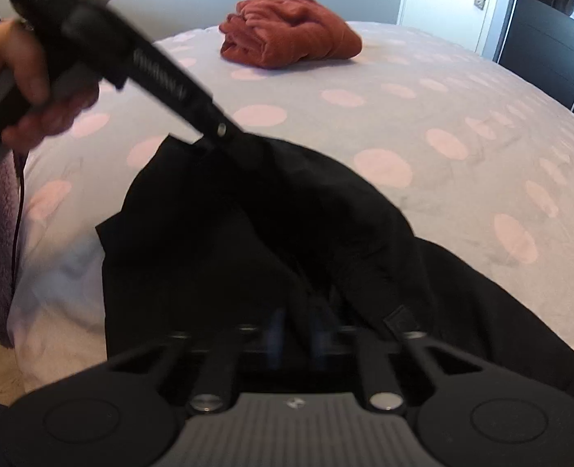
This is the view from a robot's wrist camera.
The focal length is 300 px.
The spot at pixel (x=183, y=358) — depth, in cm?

7.5cm

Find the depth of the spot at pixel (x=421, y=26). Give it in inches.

79.0in

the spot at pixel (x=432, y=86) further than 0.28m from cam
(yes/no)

yes

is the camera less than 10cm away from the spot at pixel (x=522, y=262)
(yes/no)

no

